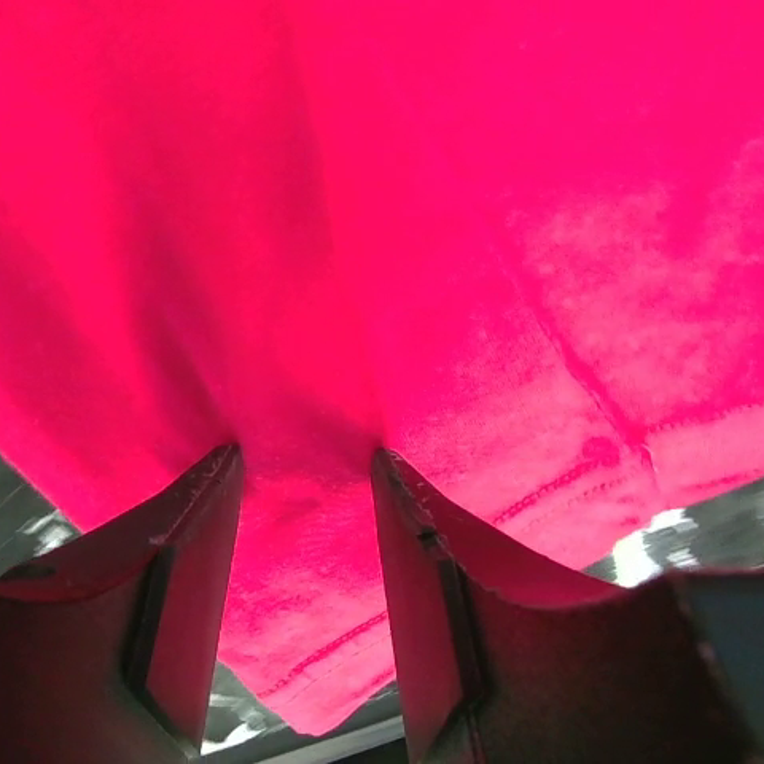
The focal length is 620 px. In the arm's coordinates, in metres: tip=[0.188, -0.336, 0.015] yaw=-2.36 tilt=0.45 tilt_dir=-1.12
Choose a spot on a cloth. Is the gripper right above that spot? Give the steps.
Cloth: at (492, 239)
Going straight down, the gripper lands at: (301, 468)
Error right in the image ≈ 0.040 m
Error up in the image ≈ 0.055 m
Image right, in the arm's axes = (cos(yaw), sin(yaw)) = (cos(-2.36), sin(-2.36)) = (-0.710, -0.704)
Image up, in the arm's axes = (-sin(yaw), cos(yaw)) = (0.704, -0.710)
Move = error right × image right + error up × image up = 0.040 × (-0.710, -0.704) + 0.055 × (0.704, -0.710) = (0.010, -0.067) m
New position = tip + move = (0.188, -0.336) + (0.010, -0.067) = (0.198, -0.403) m
Length of the move = √(0.010² + (-0.067)²) = 0.068 m
Lined up (within 0.02 m)? 0.068 ≥ 0.02, so no
